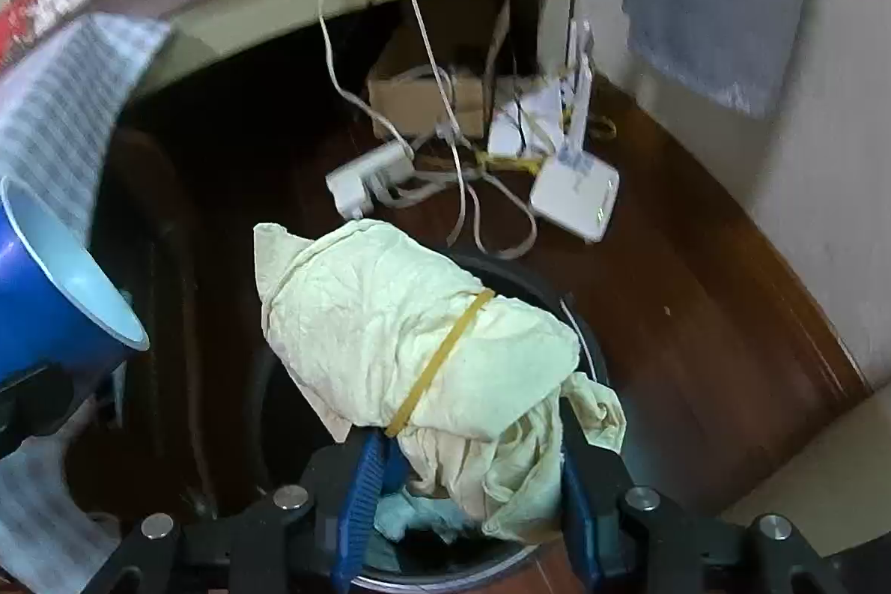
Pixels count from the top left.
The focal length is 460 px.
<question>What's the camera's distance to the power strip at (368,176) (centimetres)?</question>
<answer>Around 66.2 cm</answer>
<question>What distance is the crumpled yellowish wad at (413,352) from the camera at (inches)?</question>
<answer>Around 3.7 in</answer>
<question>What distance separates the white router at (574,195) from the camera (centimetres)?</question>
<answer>Around 63.2 cm</answer>
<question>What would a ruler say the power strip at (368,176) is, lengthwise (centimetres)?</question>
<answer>Around 13.3 cm</answer>
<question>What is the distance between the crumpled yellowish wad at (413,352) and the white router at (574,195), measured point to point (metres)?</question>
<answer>Around 0.583 m</answer>
